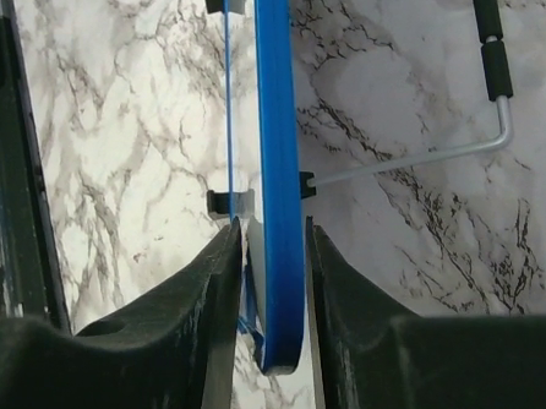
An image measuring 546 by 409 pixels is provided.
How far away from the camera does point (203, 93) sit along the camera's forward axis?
13.74 inches

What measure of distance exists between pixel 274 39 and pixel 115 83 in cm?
36.8

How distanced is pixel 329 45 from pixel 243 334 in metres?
0.182

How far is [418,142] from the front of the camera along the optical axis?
239 mm

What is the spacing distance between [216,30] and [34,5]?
350 mm

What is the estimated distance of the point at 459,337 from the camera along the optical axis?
0.033 meters

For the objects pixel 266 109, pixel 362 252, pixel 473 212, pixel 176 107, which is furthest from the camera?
pixel 176 107

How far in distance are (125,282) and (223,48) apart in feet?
0.641

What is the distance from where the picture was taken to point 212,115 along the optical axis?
0.340 metres

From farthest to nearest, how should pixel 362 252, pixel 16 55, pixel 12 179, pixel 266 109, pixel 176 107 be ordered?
pixel 16 55 > pixel 12 179 > pixel 176 107 > pixel 362 252 > pixel 266 109

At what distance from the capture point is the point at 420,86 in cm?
24.1

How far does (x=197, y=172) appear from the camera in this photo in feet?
1.130

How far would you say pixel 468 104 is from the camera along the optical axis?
224mm

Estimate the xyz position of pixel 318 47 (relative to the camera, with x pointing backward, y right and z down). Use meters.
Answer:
(-0.285, 0.028, -0.095)

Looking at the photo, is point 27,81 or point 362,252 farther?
point 27,81

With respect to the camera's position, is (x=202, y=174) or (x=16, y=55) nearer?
(x=202, y=174)

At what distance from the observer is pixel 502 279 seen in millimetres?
208

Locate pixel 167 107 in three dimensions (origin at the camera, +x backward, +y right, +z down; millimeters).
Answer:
(-376, -83, -76)

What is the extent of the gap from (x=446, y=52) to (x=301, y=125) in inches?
3.67

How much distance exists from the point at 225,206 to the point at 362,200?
0.080m

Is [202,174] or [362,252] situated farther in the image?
[202,174]

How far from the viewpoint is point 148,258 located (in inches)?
14.53

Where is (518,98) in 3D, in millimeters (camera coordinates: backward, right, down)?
(-210, 111, -48)
